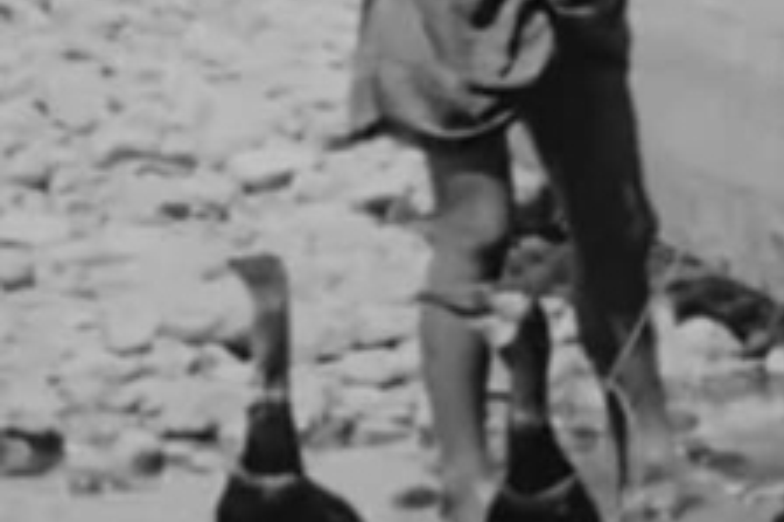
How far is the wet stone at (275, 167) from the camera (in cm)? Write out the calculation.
Opposite edges: (229, 172), (311, 160)
Physical size ~ 15.5 cm
Size in pixels = sqrt((311 - 229)**2 + (172 - 160)**2) = 83 px
Focal length ~ 9480 px
Distance from the camera = focal length * physical size / size in pixels = 9480 * 15.5 / 83 = 1770.4 cm
